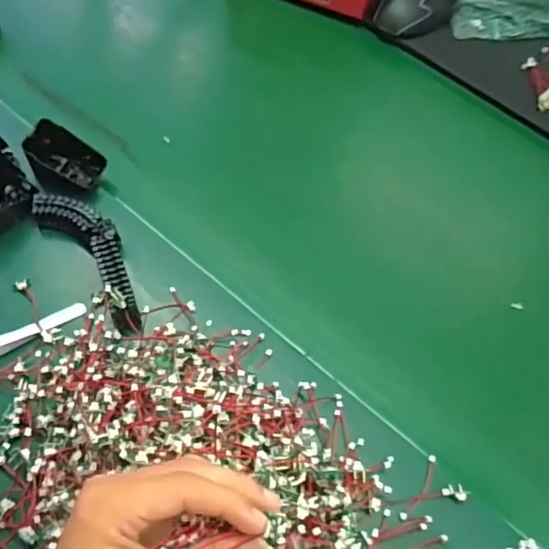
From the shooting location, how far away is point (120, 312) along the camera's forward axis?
451 millimetres

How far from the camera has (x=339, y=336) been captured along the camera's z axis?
0.85 meters

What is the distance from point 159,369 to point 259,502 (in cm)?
19.1

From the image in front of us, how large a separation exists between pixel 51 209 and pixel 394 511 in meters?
0.38

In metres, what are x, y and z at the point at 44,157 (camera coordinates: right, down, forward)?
(-0.217, -0.103, 0.537)

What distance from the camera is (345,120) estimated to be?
0.78 meters

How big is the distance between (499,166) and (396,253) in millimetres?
167

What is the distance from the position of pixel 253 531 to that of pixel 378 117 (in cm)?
61.9

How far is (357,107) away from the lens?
0.77 meters

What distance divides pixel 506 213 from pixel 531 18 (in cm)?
23.2

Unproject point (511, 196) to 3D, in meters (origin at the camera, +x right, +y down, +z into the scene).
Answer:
(0.277, -0.083, 0.706)

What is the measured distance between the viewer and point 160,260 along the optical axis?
524 millimetres

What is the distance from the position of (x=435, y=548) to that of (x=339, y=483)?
8.4 cm

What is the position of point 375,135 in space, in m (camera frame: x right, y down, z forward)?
(0.126, -0.170, 0.775)

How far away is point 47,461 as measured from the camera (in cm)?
38.7

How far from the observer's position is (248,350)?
46.1 cm

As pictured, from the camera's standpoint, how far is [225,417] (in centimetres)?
38.1

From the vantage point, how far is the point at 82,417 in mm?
393
